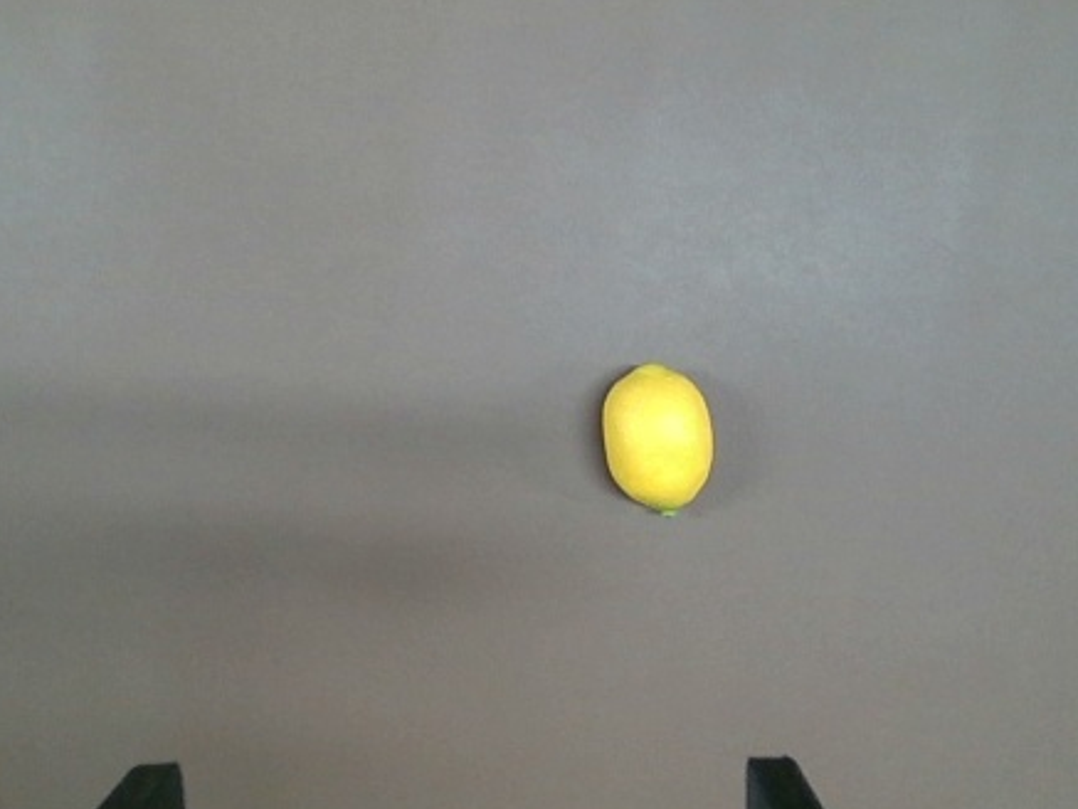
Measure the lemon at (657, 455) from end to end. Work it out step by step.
Real size: about 8.4 cm
Endpoints: (657, 366), (657, 509)
Size in the image = 509 - 366 = 143 px
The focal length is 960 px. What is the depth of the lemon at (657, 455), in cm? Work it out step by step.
Distance = focal length * real size / size in the image = 960 * 8.4 / 143 = 56.4 cm
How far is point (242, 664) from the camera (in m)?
0.62
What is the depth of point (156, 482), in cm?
61.0
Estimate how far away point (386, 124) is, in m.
0.58
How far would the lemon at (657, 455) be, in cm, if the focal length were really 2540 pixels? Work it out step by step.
Distance = focal length * real size / size in the image = 2540 * 8.4 / 143 = 149.2 cm
